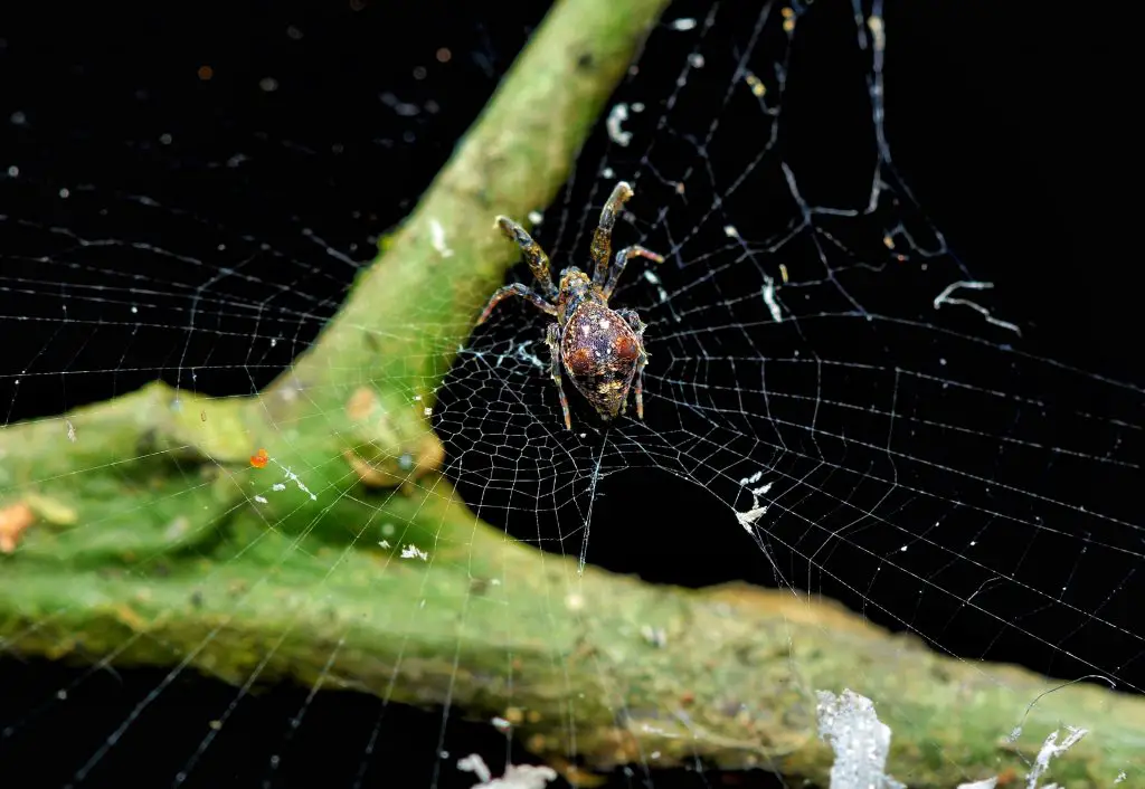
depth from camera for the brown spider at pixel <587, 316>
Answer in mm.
54
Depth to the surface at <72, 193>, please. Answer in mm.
53
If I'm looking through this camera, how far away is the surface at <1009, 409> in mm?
56
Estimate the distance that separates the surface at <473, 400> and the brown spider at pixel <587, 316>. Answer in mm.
7
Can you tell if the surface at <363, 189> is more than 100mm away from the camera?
no
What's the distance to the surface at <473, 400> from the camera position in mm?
53
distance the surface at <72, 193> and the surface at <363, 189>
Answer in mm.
15
